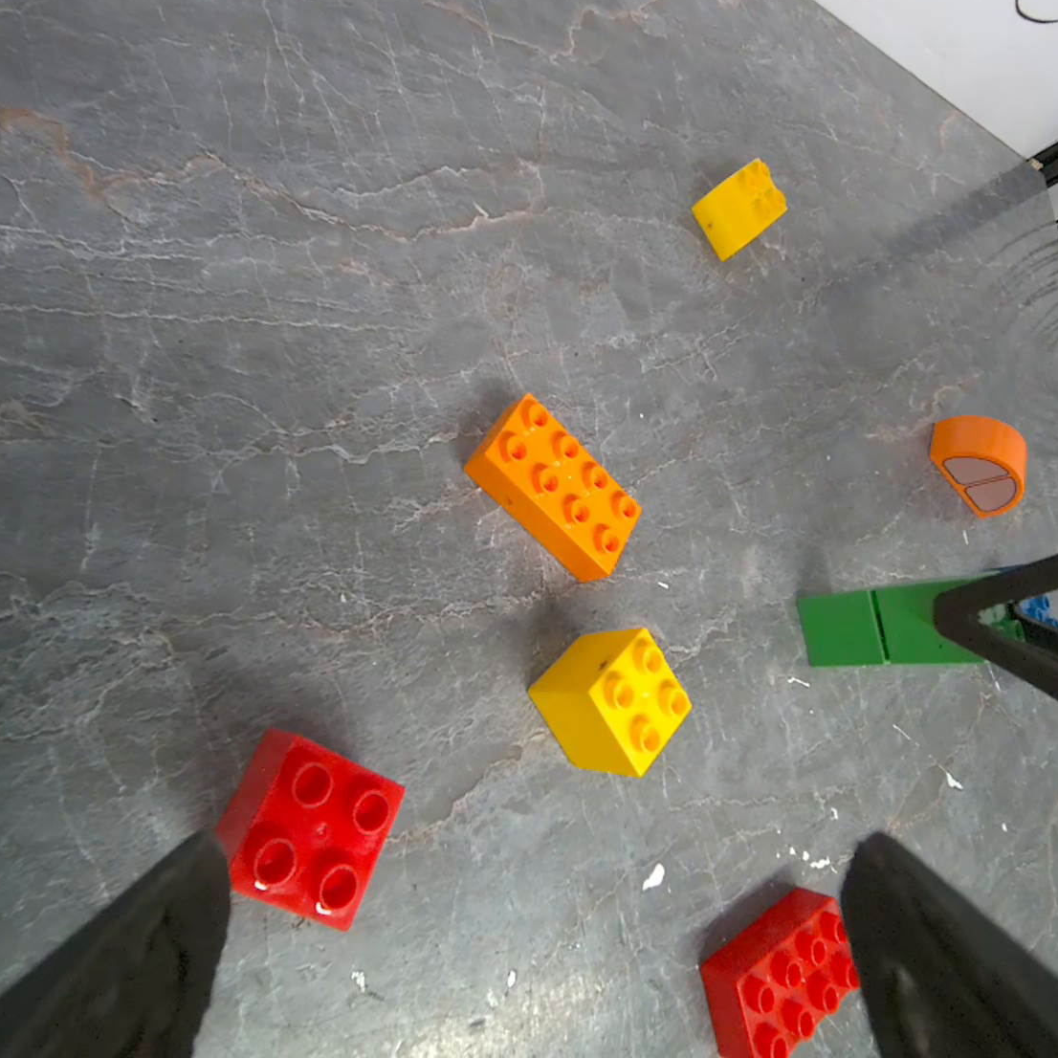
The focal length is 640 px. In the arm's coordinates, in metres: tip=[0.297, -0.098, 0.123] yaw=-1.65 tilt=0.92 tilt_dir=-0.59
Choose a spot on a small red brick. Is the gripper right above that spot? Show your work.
Small red brick: at (312, 826)
Where the gripper would land: (378, 796)
Error right in the picture ≈ -0.015 m
Error up in the picture ≈ -0.006 m
Picture right, in the arm's axes = (cos(yaw), sin(yaw)) = (cos(-1.65), sin(-1.65)) = (-0.079, -0.997)
Picture up, in the arm's axes = (-sin(yaw), cos(yaw)) = (0.997, -0.079)
Move = error right * picture right + error up * picture up = -0.015 * (-0.079, -0.997) + (-0.006) * (0.997, -0.079) = (-0.005, 0.015) m
Target = tip + move = (0.297, -0.098) + (-0.005, 0.015) = (0.292, -0.083) m
Distance to move = sqrt((-0.005)^2 + 0.015^2) = 0.016 m
Lined up (within 0.02 m)? 0.016 < 0.02, so yes
